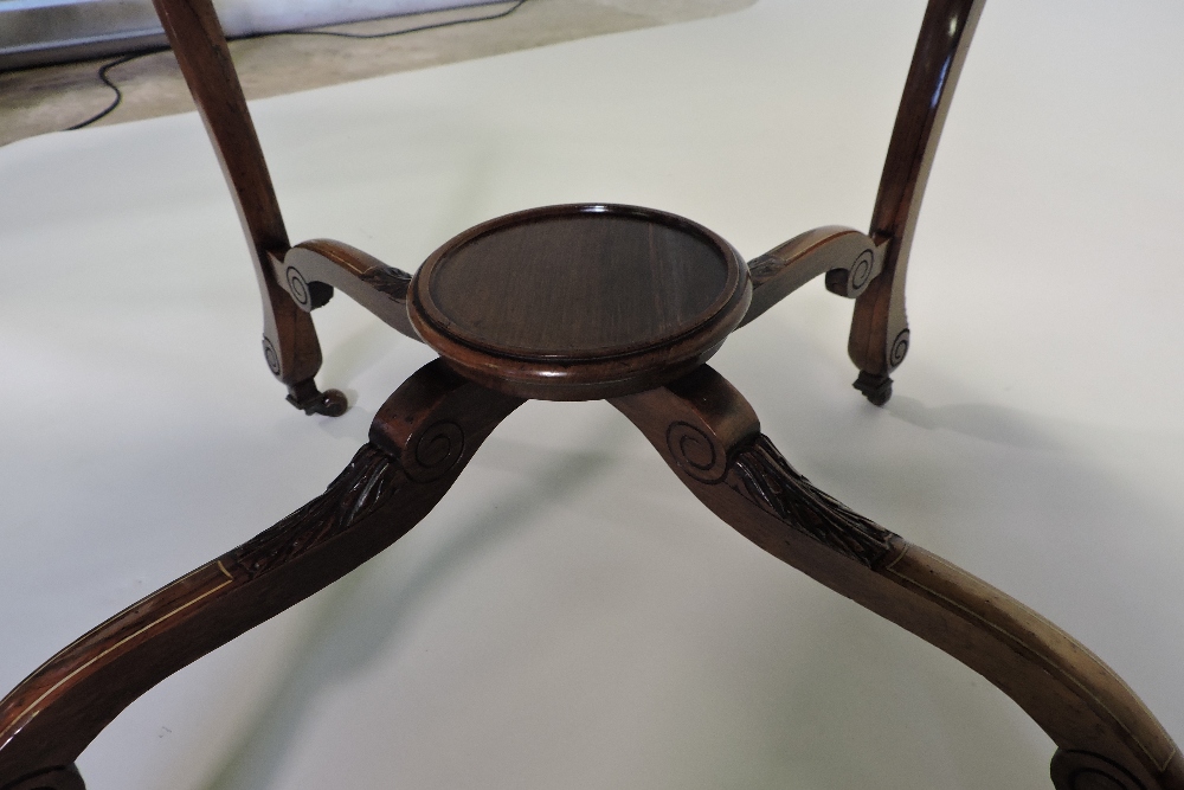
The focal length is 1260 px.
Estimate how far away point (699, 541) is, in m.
0.98
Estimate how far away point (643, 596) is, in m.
0.93
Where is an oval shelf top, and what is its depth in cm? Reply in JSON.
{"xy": [577, 289], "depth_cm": 81.5}
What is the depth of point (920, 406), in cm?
111.8
